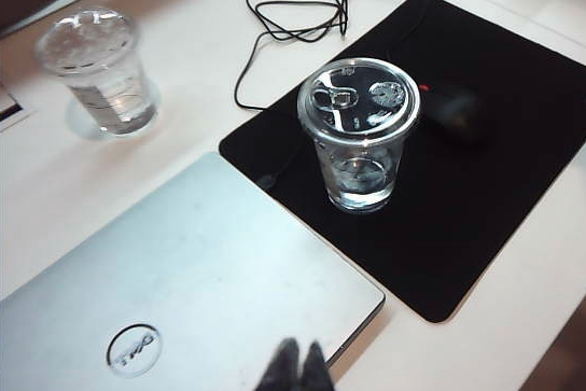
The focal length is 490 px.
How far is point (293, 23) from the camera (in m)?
0.636
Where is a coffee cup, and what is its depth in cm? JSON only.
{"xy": [360, 135], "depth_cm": 35.9}
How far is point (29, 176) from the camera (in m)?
0.497
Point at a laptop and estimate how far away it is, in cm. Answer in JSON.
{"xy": [158, 304], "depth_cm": 39.2}
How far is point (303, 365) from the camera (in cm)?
36.3
